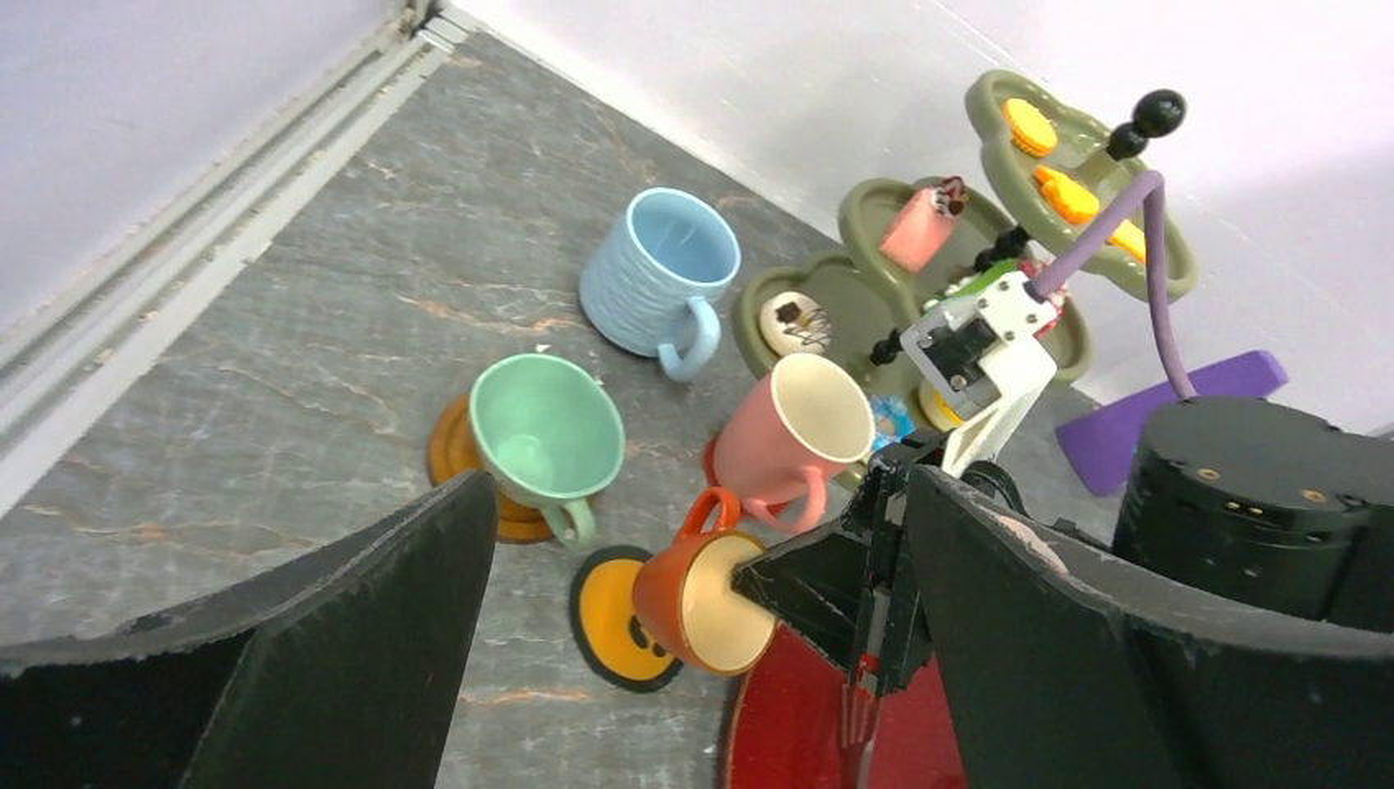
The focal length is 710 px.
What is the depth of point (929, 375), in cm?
25.8
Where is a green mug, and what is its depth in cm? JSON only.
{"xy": [544, 415], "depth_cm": 44.6}
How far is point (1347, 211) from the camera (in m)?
0.68
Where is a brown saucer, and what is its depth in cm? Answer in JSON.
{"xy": [452, 452], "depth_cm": 42.8}
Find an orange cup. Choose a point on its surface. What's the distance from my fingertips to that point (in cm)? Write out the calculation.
Where the fingertips would meet: at (698, 486), depth ≈ 14.9 cm
Orange cup: at (709, 625), depth ≈ 32.5 cm
Ahead = object depth - fingertip depth = 32.5 - 14.9 = 17.6 cm
Right of the fingertips ≈ 0.3 cm
Down from the fingertips ≈ 8.6 cm
Distance = √(ahead² + right² + down²) = √(17.6² + 0.3² + 8.6²) = 19.6 cm
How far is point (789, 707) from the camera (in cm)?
45.3
